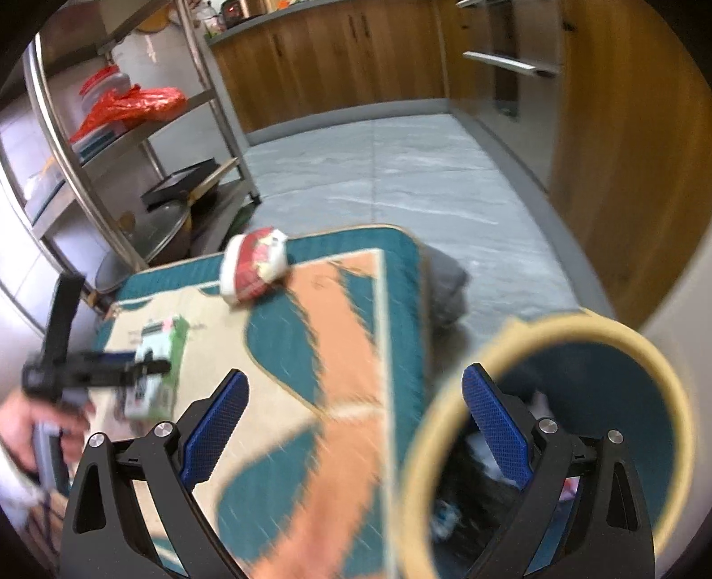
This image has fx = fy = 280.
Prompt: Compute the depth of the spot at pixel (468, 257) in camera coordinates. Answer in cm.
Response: 56.9 cm

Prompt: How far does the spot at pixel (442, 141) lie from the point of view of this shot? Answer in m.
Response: 0.997 m

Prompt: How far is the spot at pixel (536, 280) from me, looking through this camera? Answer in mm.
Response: 492 mm

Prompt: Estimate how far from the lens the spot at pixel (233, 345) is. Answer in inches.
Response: 9.9 in

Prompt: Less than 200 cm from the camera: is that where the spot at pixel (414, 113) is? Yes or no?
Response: yes

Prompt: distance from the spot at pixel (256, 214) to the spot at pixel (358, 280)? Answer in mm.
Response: 735 mm

